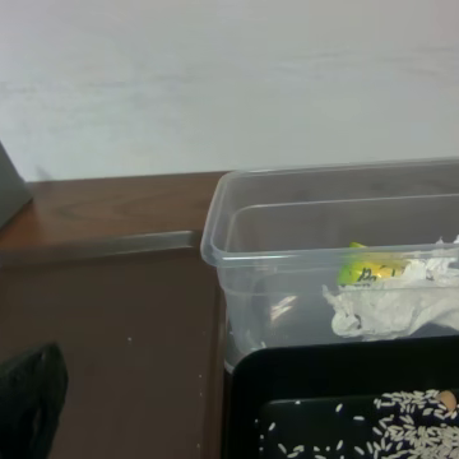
(1) If the hand keeps moving straight where it points, how far until the fingertips are level with the dark serving tray at (112, 297) in mm?
Solution: Roughly 248 mm ahead of the tips.
(2) Looking at the gripper, is the dark serving tray at (112, 297) off to its left or its right?
Solution: From what I can see, left.
